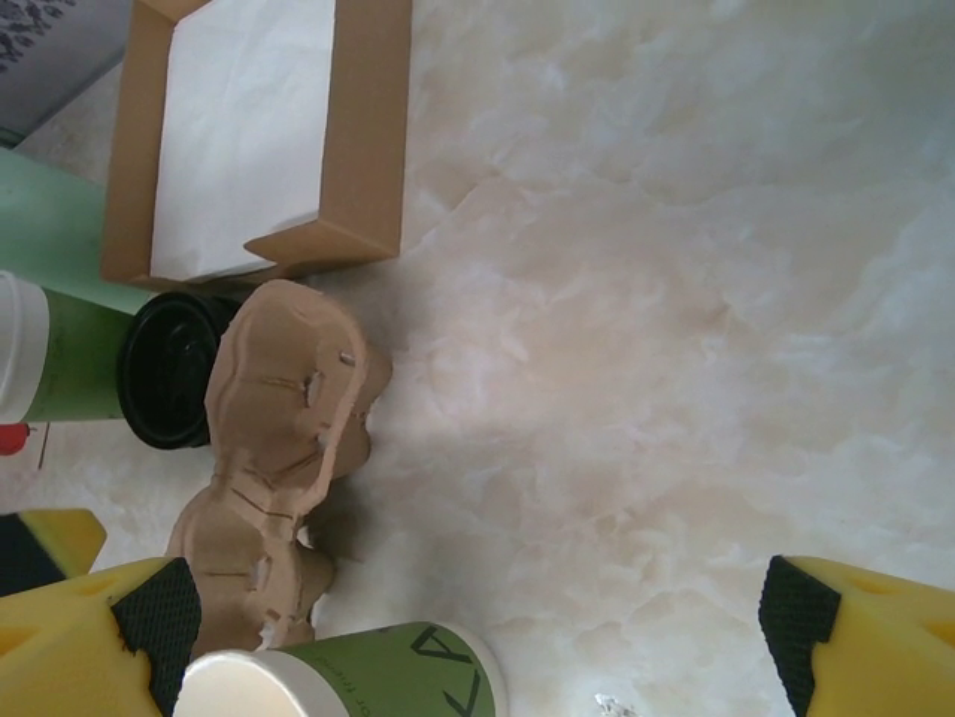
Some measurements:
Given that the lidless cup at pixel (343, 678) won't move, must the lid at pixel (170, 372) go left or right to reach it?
Right
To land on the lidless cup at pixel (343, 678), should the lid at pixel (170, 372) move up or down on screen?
Down
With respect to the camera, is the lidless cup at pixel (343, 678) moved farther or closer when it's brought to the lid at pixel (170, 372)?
Farther
